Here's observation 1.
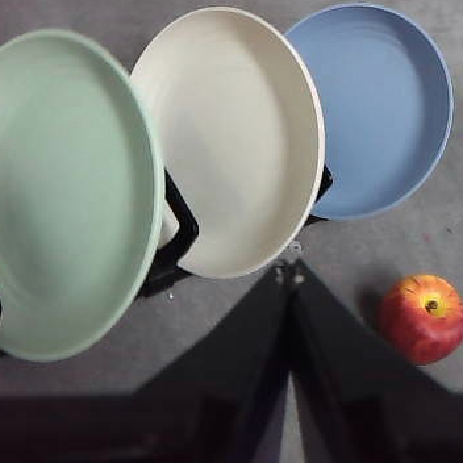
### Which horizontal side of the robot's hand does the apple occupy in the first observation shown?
right

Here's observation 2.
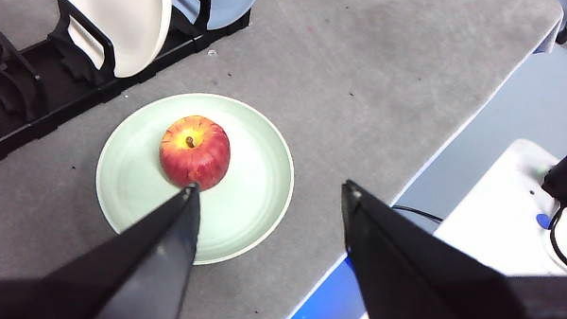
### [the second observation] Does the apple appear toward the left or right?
left

